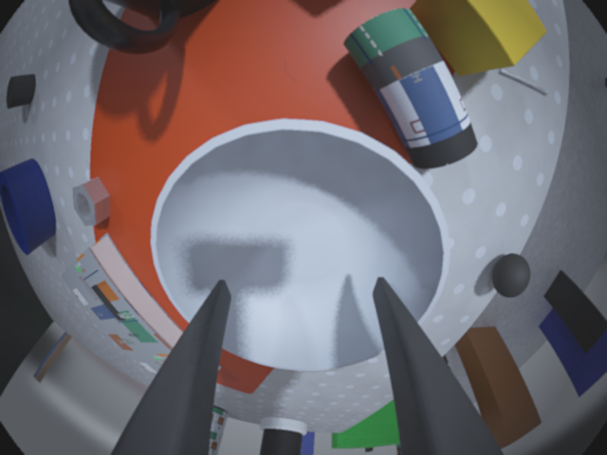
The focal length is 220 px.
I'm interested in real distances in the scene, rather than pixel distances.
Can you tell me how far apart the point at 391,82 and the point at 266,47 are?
0.201 feet

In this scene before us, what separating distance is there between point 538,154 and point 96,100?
305 millimetres

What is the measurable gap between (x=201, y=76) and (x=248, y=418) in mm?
515

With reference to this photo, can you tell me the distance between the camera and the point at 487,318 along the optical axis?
1431 millimetres

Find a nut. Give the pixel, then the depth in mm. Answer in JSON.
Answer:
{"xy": [95, 199], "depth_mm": 108}

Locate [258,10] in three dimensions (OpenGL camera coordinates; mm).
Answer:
(-22, 105, -71)

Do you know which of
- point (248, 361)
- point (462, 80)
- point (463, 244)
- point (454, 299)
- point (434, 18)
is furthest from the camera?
point (248, 361)

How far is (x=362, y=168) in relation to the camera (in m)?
0.082

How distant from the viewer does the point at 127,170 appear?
11.2 cm

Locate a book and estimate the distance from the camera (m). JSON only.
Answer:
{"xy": [122, 304], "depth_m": 0.139}

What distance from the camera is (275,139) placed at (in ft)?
0.234

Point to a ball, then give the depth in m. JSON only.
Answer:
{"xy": [510, 275], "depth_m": 0.101}

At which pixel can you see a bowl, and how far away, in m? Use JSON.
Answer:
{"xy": [299, 240], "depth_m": 0.121}

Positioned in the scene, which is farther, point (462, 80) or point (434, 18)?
point (462, 80)

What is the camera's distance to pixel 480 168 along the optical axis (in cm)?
9.7

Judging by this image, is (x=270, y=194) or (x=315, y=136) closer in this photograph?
(x=315, y=136)

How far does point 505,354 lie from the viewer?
1.158 metres

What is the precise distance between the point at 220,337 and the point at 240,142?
0.075 meters

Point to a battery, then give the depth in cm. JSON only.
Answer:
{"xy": [413, 88], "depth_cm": 6.0}

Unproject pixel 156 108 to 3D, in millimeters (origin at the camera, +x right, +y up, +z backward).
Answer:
(-83, 67, -95)

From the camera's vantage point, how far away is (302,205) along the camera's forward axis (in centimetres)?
11.1

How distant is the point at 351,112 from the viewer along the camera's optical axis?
0.093m
